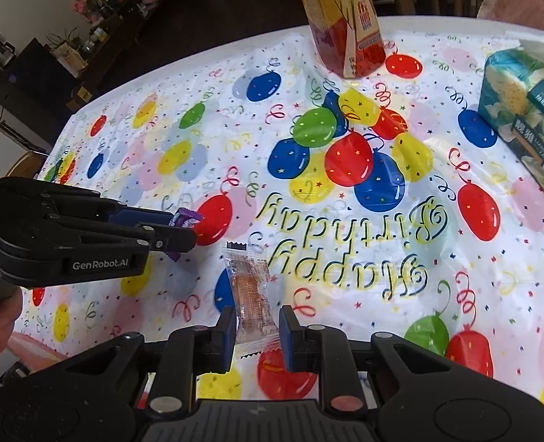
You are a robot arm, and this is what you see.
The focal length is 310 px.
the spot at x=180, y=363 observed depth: 6.9 centimetres
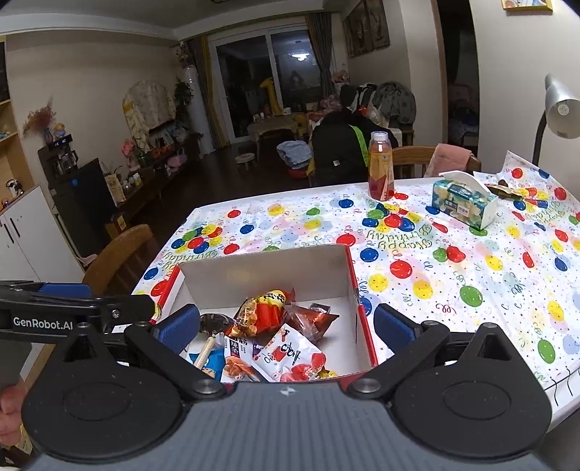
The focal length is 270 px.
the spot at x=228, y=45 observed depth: 398.1 centimetres
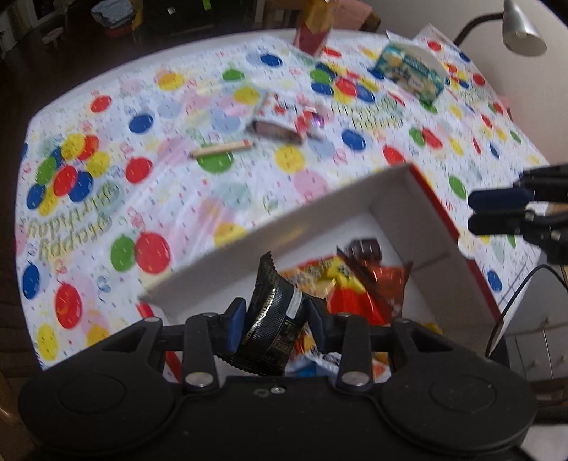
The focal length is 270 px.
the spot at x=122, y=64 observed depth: 130.5 centimetres
